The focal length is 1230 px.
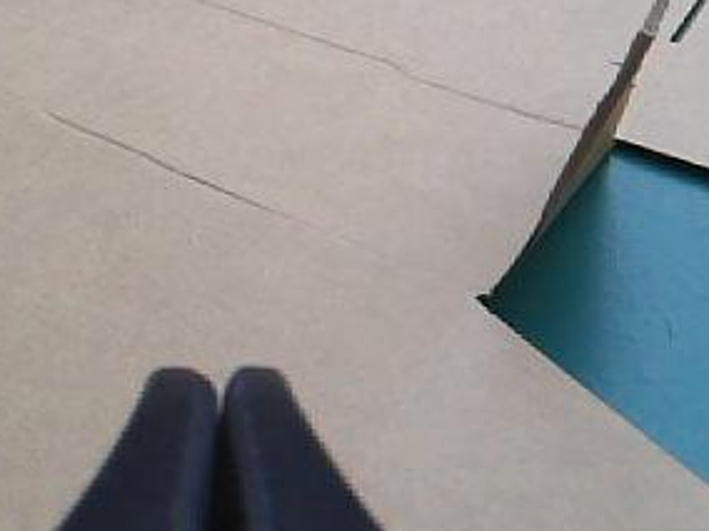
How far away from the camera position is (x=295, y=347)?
0.34 m

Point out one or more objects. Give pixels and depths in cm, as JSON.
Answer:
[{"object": "box", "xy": [230, 66], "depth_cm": 43.6}]

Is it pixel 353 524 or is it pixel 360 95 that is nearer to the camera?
pixel 353 524

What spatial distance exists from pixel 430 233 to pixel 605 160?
69mm

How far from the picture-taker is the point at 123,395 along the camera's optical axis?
0.33 metres

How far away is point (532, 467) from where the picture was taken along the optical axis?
32.1 centimetres

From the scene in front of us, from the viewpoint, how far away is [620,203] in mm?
392

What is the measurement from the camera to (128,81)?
42.6cm

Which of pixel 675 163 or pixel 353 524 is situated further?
pixel 675 163

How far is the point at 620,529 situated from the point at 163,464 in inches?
9.07

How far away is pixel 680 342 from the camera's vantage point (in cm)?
35.4

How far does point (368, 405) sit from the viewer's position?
33.1cm

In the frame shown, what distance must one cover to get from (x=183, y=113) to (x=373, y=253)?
91 millimetres

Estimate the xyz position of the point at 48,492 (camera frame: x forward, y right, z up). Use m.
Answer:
(0.306, -0.075, -0.056)

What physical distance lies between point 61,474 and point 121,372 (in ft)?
0.11

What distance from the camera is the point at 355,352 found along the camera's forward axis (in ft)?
1.12

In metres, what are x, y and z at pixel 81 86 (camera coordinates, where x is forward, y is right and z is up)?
(0.423, -0.096, 0.063)

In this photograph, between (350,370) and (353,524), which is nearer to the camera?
(353,524)
